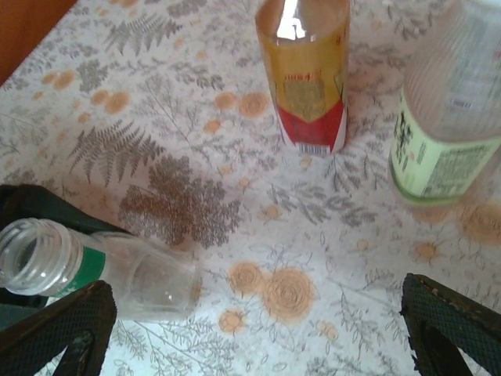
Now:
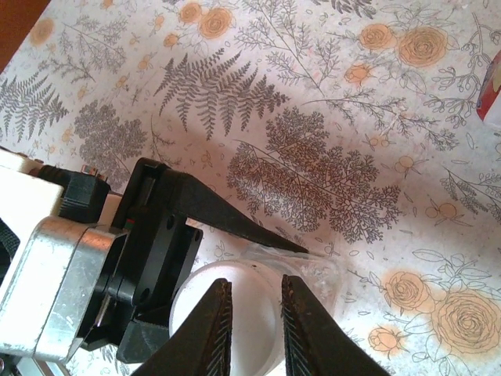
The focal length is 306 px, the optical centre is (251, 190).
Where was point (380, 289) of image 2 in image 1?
[227, 280]
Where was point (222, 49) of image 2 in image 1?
[121, 120]
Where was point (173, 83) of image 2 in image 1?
[82, 148]
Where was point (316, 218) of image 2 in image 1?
[182, 234]
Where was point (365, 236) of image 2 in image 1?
[216, 241]
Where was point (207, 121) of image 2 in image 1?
[105, 173]
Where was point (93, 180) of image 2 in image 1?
moved
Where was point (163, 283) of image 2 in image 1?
hidden
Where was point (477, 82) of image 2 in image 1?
hidden
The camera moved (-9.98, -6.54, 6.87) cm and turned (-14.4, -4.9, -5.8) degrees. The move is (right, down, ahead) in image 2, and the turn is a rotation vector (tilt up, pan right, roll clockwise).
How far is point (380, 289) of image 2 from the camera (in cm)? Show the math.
In image 1: (227, 280)
Lens distortion: small
Without the rotation = (227, 280) rotated by (14.4, 4.9, 5.8) degrees = (249, 199)
Disparity in x = 249 - 380 = -131 px
Pixels from centre = 249 - 251 = -2 px
Depth = (focal length × move right - pixels from centre × move ahead) / disparity = (306 × (-9.98) - (-2) × 6.87) / (-131) = (-3053.88 - (-13.74)) / (-131) = -3040.14 / (-131) = 23.2 cm
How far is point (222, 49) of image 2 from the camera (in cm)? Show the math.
In image 1: (121, 120)
Lens distortion: small
Without the rotation = (121, 120) rotated by (14.4, 4.9, 5.8) degrees = (152, 23)
Disparity in x = 152 - 222 = -70 px
Pixels from centre = 152 - 251 = -99 px
Depth = (focal length × move right - pixels from centre × move ahead) / disparity = (306 × (-9.98) - (-99) × 6.87) / (-70) = (-3053.88 - (-680.13)) / (-70) = -2373.75 / (-70) = 33.9 cm
